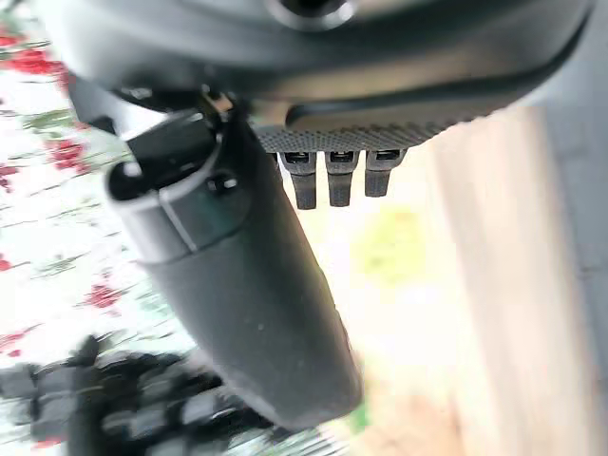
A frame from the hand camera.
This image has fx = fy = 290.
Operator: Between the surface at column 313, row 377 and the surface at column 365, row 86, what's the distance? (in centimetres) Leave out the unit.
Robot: 8.4
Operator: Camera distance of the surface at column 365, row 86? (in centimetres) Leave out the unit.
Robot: 5.3
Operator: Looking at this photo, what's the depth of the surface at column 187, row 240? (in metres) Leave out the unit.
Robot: 0.060
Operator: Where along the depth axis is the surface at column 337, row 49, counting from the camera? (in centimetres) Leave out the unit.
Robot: 4.6
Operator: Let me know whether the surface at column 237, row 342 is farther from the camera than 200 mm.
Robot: nope
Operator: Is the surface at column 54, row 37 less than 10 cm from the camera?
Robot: yep
